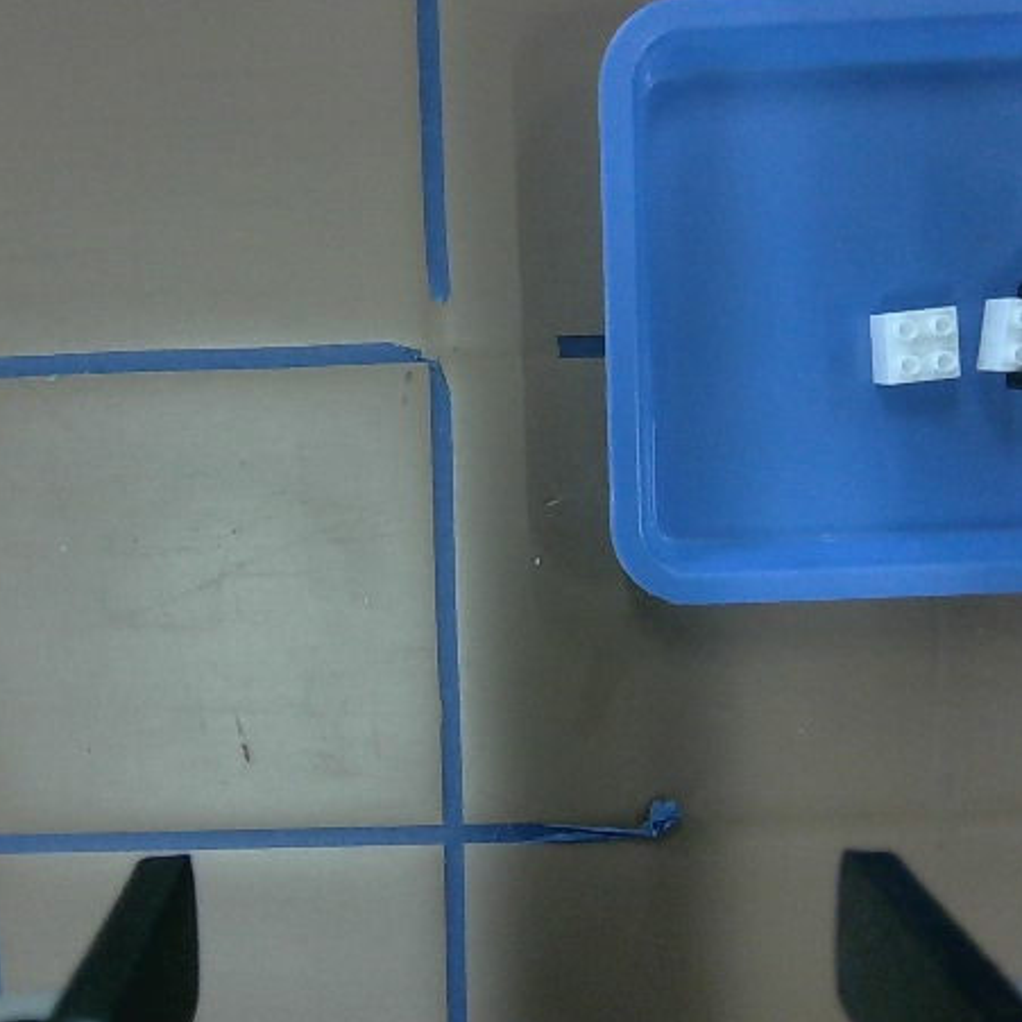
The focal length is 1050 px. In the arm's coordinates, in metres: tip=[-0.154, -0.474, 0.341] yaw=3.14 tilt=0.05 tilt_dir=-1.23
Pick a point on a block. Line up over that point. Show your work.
Block: pixel (916, 341)
Spot straight below the gripper: (484, 555)
Gap right in the image: about 0.197 m
Gap up in the image: about 0.096 m
Image right, in the arm's axes = (cos(yaw), sin(yaw)) = (cos(3.14), sin(3.14)) = (-1.000, 0.002)
Image up, in the arm's axes = (-sin(yaw), cos(yaw)) = (-0.002, -1.000)
Move = gap right * image right + gap up * image up = 0.197 * (-1.000, 0.002) + 0.096 * (-0.002, -1.000) = (-0.197, -0.096) m
New position = tip + move = (-0.154, -0.474) + (-0.197, -0.096) = (-0.351, -0.570) m
Length of the move = sqrt((-0.197)^2 + (-0.096)^2) = 0.219 m
Already lined up (within 0.02 m)? 0.219 >= 0.02, so no
